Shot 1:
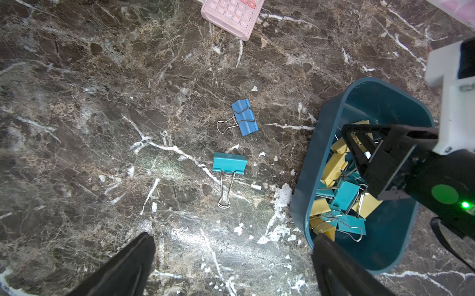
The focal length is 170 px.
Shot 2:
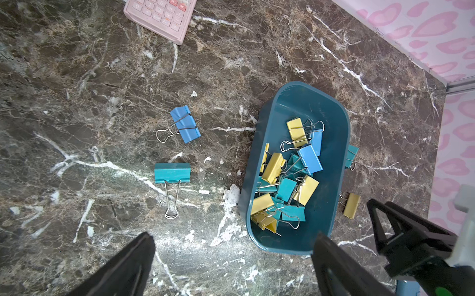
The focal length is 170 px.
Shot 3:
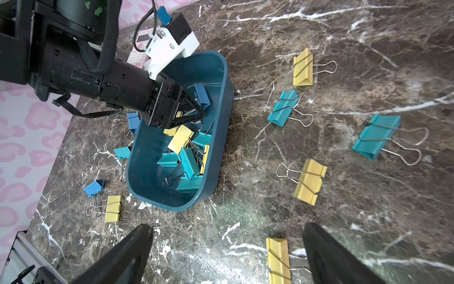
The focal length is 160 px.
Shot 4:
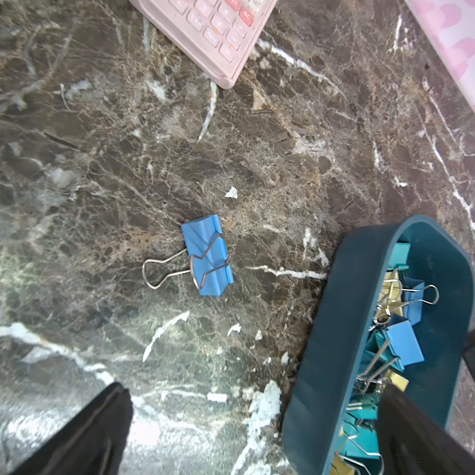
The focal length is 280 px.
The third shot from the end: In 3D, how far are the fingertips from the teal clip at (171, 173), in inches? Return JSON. {"value_in": 6.9}
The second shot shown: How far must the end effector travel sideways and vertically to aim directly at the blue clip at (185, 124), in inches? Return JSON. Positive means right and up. {"right_in": -2.7, "up_in": 0.2}
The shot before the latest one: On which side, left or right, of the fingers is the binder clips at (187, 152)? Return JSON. {"value": "left"}
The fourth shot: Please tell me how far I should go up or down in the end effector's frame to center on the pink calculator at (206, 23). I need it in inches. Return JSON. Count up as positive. {"up_in": 4.9}
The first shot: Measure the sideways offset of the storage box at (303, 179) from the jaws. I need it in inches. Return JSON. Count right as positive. {"right_in": 4.3}
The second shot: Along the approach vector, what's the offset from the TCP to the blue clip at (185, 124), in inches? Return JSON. {"value_in": 6.8}
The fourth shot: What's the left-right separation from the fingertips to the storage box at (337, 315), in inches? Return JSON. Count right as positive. {"right_in": 2.8}
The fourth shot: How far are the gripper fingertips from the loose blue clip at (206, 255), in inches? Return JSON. {"value_in": 4.2}
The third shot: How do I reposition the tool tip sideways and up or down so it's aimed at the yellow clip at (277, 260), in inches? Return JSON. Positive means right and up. {"right_in": 2.5, "up_in": -4.9}
